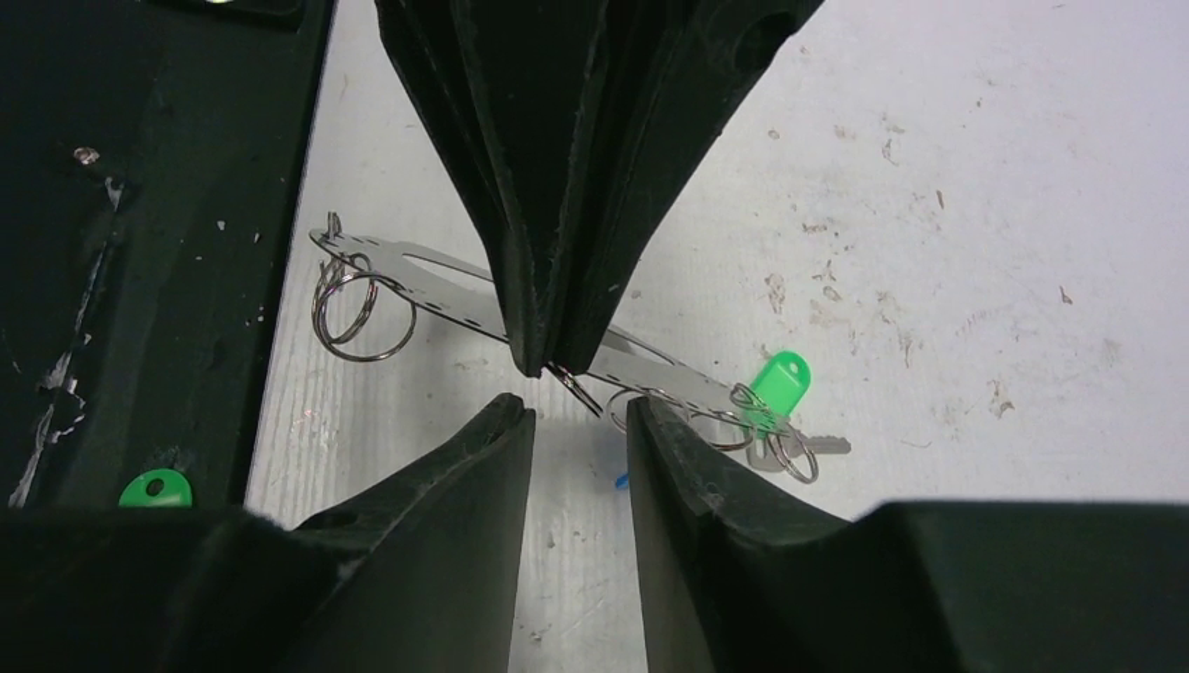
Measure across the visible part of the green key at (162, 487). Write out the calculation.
Actual span: about 2.1 cm
Edge pixels: (125, 487), (189, 487)
Span in the image = 189 - 125 = 64 px
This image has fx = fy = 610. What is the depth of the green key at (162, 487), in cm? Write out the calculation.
Distance = focal length * actual span / span in the image = 610 * 2.1 / 64 = 20.0 cm
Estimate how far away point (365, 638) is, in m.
0.051
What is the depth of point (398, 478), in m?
0.093
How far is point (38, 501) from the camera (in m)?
0.201
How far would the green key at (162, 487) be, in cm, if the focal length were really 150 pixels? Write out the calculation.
Distance = focal length * actual span / span in the image = 150 * 2.1 / 64 = 4.9 cm
